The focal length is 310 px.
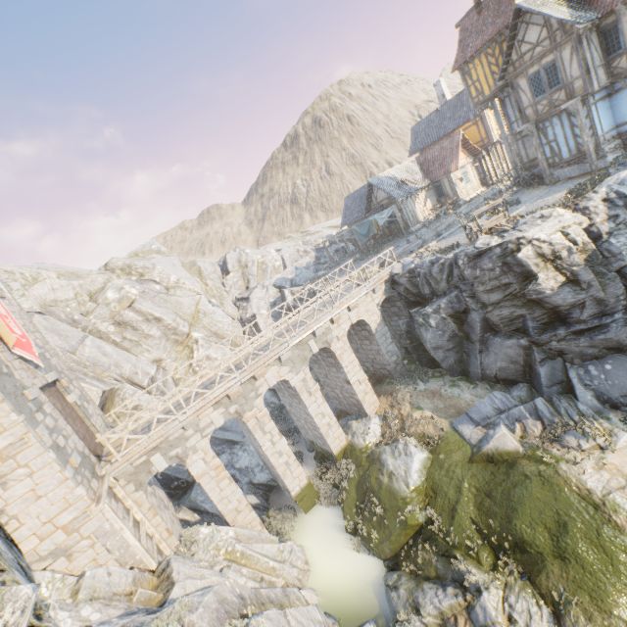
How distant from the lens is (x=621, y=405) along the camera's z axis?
1243 centimetres

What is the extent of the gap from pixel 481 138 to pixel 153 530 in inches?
1575

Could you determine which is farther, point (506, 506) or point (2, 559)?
point (506, 506)

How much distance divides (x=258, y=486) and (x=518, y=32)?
3049 cm

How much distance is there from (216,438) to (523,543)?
1721 centimetres

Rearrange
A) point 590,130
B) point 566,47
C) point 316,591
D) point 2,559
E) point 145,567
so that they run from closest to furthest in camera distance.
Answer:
point 2,559, point 145,567, point 316,591, point 566,47, point 590,130

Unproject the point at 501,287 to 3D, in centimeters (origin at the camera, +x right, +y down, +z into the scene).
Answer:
(853, -118, 1426)

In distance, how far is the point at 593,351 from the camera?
43.3ft

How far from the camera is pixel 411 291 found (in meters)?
18.9

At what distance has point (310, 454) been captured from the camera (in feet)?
67.5

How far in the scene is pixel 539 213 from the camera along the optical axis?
13422mm

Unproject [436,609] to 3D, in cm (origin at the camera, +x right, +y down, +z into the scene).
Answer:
(390, 939, 994)

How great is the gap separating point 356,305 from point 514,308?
25.8ft

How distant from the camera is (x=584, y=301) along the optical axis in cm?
1286

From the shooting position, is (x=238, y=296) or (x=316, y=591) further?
(x=238, y=296)

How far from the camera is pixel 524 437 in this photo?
13156 millimetres

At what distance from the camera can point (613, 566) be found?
29.0 ft

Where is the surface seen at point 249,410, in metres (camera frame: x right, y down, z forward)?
(-3.11, 4.73, 15.21)

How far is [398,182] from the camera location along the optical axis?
1233 inches

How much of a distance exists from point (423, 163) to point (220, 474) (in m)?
33.9

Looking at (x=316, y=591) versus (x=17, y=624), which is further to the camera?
(x=316, y=591)

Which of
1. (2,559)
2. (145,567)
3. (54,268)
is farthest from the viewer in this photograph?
(54,268)

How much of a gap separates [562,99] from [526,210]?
6674 mm
